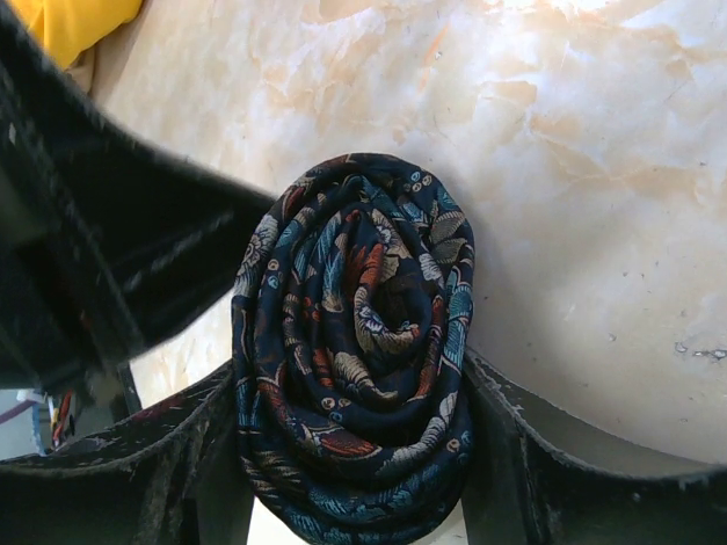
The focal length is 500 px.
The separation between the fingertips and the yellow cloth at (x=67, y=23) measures 0.334 m.
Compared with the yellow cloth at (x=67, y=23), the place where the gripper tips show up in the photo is lower.
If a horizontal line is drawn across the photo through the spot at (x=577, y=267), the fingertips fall below it.
